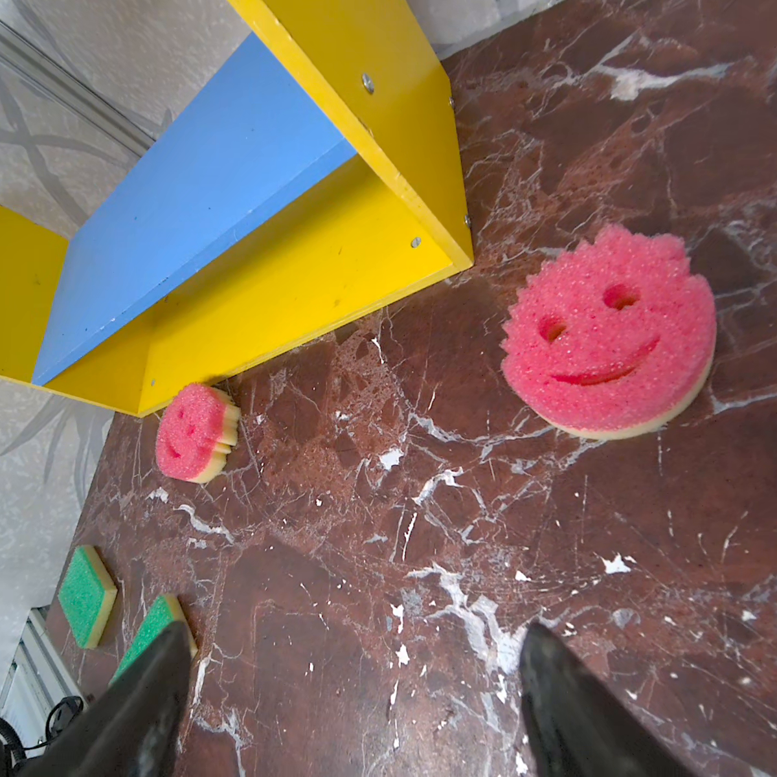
- TCP lateral offset to the pink smiley sponge at 612,337: right 138 mm
- jaw tips to the pink smiley sponge at 612,337 forward along the approach axis: 150 mm
